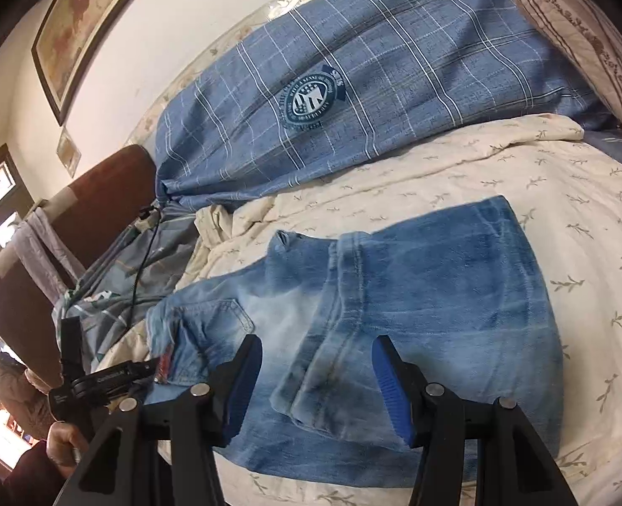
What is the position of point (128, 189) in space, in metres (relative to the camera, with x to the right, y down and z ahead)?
(-0.774, -0.286, 0.872)

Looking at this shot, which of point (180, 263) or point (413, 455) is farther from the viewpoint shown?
point (180, 263)

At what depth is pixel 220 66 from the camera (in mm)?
496

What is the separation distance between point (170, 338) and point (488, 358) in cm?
29.6

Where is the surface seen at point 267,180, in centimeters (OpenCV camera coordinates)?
(-9.1, -15.4, 52.6)

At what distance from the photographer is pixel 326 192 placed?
0.434m

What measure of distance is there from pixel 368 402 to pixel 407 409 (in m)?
0.079

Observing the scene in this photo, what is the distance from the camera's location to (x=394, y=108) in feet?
1.307

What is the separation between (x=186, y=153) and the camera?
0.610 meters

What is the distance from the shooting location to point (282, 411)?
0.454 ft

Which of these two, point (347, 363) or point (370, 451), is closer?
point (370, 451)

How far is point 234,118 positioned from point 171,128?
0.728ft

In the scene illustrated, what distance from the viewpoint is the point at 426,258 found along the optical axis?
0.532 ft

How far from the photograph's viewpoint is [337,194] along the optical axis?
1.329ft

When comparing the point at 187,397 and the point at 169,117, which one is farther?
the point at 169,117

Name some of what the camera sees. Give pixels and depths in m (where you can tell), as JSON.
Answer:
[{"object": "jeans", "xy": [435, 294], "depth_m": 0.156}, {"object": "sheet", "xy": [560, 176]}, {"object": "striped pillow", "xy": [594, 38]}, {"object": "round crest", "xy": [309, 100], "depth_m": 0.452}, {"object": "brown headboard", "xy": [100, 197], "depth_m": 0.747}]

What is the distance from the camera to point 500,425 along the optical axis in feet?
0.158

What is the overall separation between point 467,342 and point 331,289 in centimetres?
11.3
